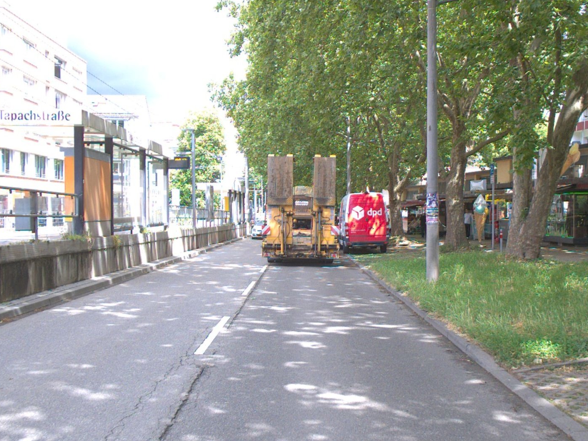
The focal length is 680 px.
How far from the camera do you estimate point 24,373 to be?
6.73 m

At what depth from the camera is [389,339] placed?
29.3ft

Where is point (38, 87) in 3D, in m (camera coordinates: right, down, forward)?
(-20.32, -10.10, 54.37)

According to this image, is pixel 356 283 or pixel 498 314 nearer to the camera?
pixel 498 314

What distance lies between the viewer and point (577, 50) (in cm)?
1343

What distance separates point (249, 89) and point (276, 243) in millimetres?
15783

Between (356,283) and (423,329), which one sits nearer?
(423,329)

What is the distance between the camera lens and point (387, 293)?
48.0 feet

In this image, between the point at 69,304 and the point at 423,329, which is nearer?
the point at 423,329

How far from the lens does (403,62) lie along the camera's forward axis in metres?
17.9

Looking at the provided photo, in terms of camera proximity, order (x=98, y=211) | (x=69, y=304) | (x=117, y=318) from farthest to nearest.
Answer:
(x=98, y=211)
(x=69, y=304)
(x=117, y=318)

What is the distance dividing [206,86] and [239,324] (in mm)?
31846

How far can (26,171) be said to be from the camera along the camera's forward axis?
173 feet

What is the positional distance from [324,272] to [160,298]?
8.03 metres

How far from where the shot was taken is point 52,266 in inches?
495

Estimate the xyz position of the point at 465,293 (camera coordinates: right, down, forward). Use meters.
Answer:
(2.78, 1.12, 10.93)

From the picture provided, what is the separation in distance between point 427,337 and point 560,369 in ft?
7.84

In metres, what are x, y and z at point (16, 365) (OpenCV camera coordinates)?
(-2.87, 1.43, 7.07)

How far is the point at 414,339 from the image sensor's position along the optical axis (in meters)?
8.93

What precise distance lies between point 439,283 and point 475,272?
203 cm

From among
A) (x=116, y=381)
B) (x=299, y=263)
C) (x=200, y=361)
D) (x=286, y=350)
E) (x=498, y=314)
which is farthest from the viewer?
(x=299, y=263)

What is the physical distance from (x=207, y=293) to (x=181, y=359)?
6491 mm

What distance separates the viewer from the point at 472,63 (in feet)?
67.7
